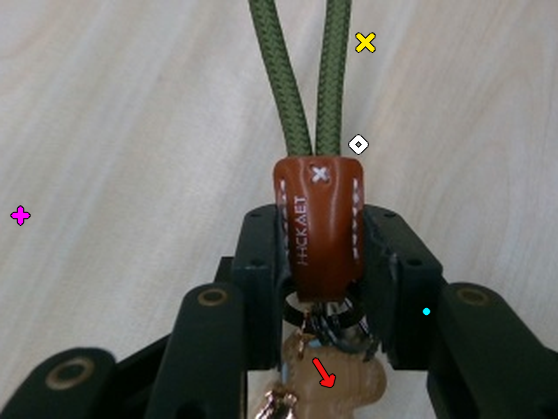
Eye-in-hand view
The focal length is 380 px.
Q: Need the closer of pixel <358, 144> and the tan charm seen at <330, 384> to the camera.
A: In this photo, of pixel <358, 144> and the tan charm seen at <330, 384>, the one closer to the camera is the tan charm seen at <330, 384>.
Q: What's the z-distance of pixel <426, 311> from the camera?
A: From the lens, pixel <426, 311> is about 7.4 cm away.
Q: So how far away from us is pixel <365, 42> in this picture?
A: Measured from the camera, pixel <365, 42> is 14.2 cm away.
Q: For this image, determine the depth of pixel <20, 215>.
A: Pixel <20, 215> has a depth from the camera of 13.9 cm.
